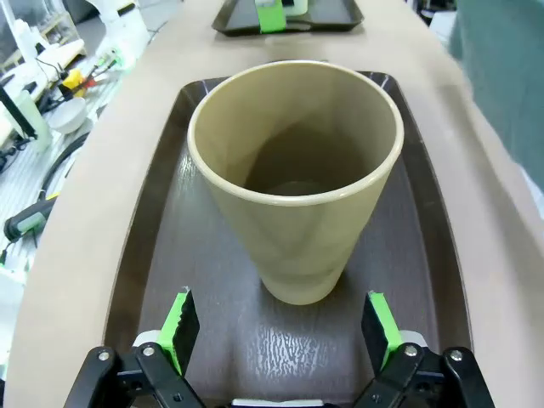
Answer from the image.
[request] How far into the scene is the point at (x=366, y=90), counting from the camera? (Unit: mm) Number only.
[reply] 131
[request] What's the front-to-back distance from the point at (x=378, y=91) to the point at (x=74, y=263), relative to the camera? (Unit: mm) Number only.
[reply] 156
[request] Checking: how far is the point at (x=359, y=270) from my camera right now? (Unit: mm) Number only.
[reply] 244
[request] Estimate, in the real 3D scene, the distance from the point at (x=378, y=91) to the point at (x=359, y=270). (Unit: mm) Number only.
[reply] 159
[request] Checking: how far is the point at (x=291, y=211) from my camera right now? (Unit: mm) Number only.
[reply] 100
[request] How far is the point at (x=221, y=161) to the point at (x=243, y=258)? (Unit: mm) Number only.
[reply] 127
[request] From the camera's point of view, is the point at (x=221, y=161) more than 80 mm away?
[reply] Yep
